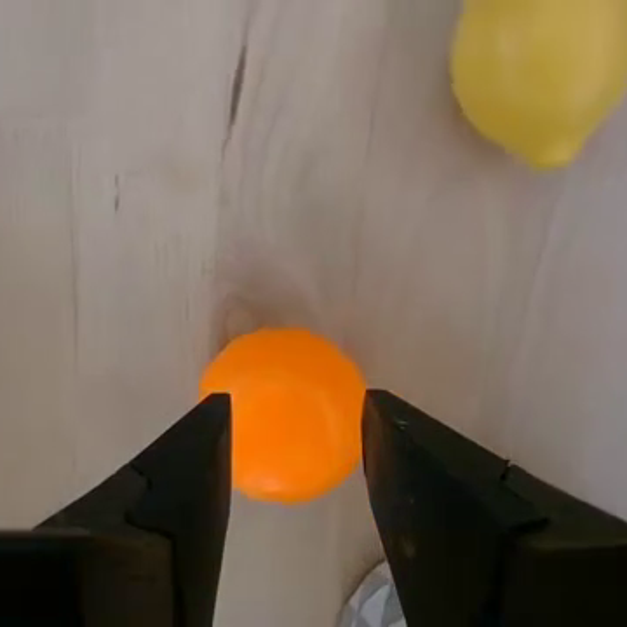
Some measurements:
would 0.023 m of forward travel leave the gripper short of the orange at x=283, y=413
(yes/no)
yes
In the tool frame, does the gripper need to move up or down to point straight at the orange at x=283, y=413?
down
